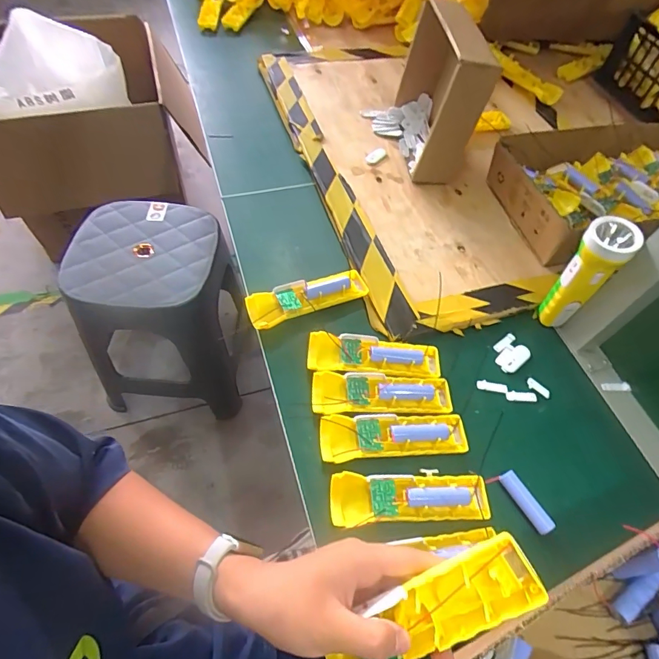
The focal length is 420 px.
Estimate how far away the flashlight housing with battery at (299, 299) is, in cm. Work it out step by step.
Endpoints: (248, 316), (362, 278)
Actual size ≈ 16.1 cm
Size in pixels = √((362 − 248)² + (316 − 278)²) = 120 px
Distance = focal length × actual size / size in pixels = 420 × 16.1 / 120 = 56.4 cm
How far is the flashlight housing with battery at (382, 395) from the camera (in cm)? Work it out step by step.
Endpoints: (311, 393), (449, 393)
Actual size ≈ 16.5 cm
Size in pixels = 449 − 311 = 138 px
Distance = focal length × actual size / size in pixels = 420 × 16.5 / 138 = 50.2 cm
